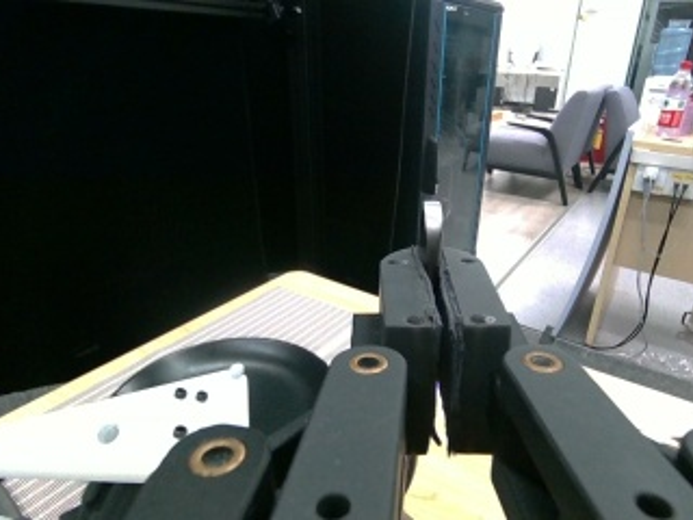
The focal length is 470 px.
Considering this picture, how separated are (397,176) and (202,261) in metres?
0.64

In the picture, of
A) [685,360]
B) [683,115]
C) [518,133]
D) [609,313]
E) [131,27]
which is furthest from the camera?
[518,133]

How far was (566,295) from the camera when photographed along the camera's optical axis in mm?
1982

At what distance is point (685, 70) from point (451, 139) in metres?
0.77

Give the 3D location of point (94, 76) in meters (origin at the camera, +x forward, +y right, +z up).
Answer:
(1.074, -0.548, 0.401)

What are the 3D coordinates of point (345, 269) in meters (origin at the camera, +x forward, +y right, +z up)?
(1.707, 0.000, -0.035)

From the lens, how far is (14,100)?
3.186 ft

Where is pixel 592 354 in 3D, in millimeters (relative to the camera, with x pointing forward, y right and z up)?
(1596, 874, -335)

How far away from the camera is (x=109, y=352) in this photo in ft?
4.15

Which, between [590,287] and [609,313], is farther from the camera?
[609,313]

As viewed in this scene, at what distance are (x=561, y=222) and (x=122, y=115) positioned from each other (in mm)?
2511

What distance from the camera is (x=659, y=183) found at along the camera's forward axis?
1.33 m

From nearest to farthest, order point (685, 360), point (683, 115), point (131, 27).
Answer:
point (131, 27) → point (683, 115) → point (685, 360)

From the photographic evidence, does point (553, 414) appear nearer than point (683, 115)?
Yes

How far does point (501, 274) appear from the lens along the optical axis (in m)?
2.20

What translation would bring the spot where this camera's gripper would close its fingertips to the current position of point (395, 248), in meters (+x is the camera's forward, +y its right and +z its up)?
(1.458, 0.147, 0.047)

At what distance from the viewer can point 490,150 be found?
3232 millimetres

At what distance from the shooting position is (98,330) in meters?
1.22

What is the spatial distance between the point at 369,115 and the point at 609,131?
110.06 inches

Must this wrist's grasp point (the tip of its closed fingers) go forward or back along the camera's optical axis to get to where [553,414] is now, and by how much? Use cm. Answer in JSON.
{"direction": "back", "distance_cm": 5.3}

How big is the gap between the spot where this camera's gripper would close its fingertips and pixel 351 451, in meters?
0.06

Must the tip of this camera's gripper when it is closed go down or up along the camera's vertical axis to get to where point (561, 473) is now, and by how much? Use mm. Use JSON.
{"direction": "down", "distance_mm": 18}

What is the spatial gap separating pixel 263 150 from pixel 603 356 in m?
1.35

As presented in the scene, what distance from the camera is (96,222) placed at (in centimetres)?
115.3

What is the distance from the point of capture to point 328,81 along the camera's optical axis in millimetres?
1477

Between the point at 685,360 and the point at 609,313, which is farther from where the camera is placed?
the point at 609,313

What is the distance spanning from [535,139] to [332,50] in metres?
2.10
